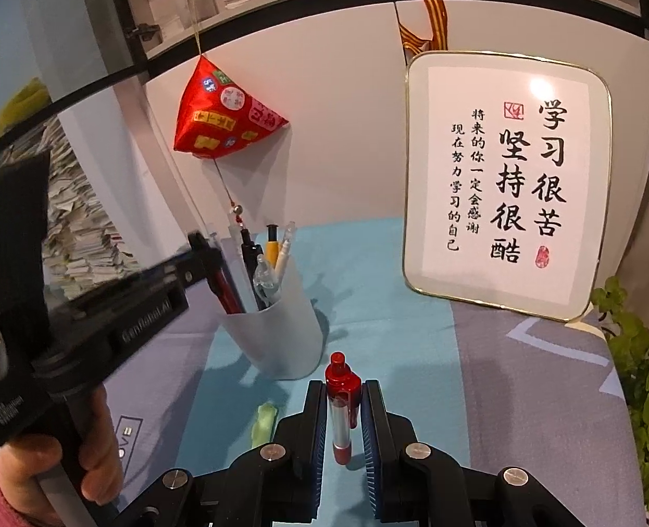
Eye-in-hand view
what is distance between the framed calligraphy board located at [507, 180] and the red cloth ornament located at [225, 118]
Around 42.4 cm

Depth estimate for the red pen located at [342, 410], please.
Around 11.5 cm

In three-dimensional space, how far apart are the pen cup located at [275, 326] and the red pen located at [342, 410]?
Around 12.2 cm

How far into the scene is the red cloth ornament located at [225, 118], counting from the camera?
Around 47.1 cm

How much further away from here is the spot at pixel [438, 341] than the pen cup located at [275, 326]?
Around 3.8 cm

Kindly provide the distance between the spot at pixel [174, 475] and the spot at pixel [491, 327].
Around 27.8 cm

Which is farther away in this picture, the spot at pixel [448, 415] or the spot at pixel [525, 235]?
The spot at pixel [525, 235]

